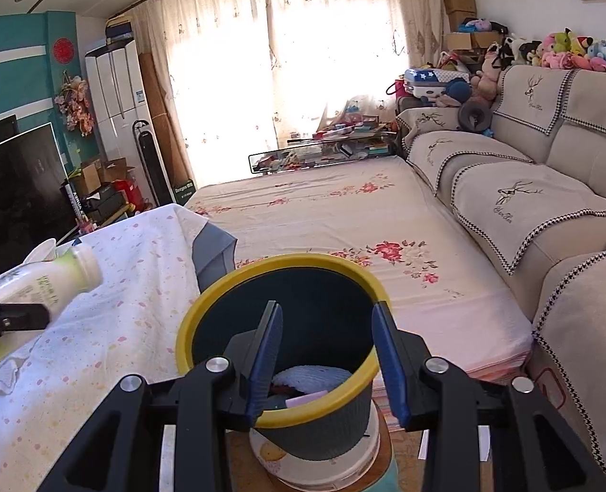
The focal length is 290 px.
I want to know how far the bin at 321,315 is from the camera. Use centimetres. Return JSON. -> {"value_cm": 39.0}
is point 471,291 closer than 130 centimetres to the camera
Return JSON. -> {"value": true}
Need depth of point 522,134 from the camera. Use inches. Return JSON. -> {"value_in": 48.0}
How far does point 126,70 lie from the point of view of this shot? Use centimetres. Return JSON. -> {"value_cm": 191.6}
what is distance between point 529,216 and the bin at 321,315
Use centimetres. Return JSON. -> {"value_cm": 72.4}
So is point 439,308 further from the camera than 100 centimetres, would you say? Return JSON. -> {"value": false}
